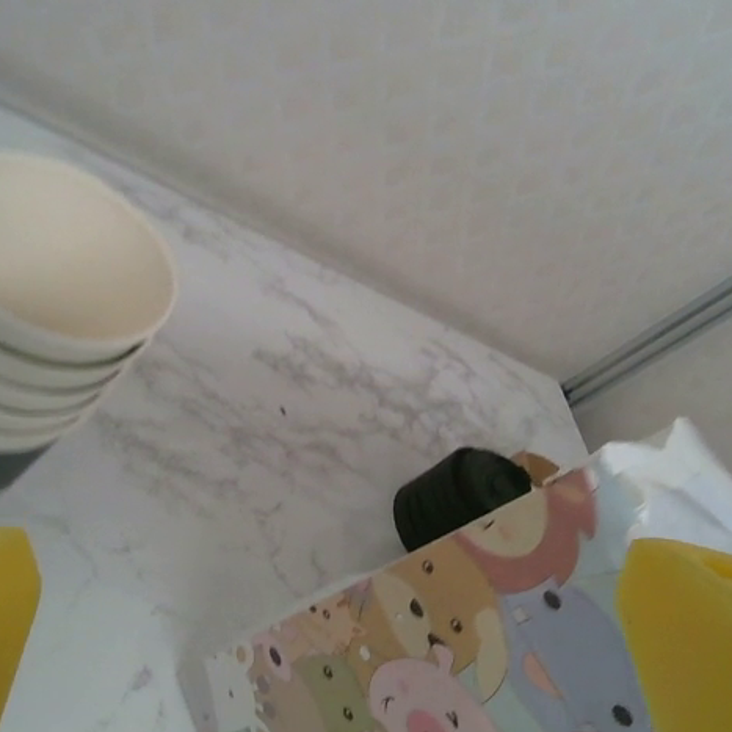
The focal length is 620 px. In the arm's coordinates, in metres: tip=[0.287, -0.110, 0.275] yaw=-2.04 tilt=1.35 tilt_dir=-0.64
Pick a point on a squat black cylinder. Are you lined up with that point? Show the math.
Squat black cylinder: pixel (458, 491)
Going straight down, the gripper lands: left of the image
Offset right in the image: about 0.274 m
Offset up in the image: about 0.226 m
Image right, in the arm's axes = (cos(yaw), sin(yaw)) = (cos(-2.04), sin(-2.04)) = (-0.452, -0.892)
Image up, in the arm's axes = (-sin(yaw), cos(yaw)) = (0.892, -0.452)
Move = offset right * image right + offset up * image up = 0.274 * (-0.452, -0.892) + 0.226 * (0.892, -0.452) = (0.078, -0.347) m
Target = tip + move = (0.287, -0.110) + (0.078, -0.347) = (0.365, -0.457) m
Length of the move = sqrt(0.078^2 + (-0.347)^2) = 0.356 m
Lined up (within 0.02 m)? 0.356 >= 0.02, so no
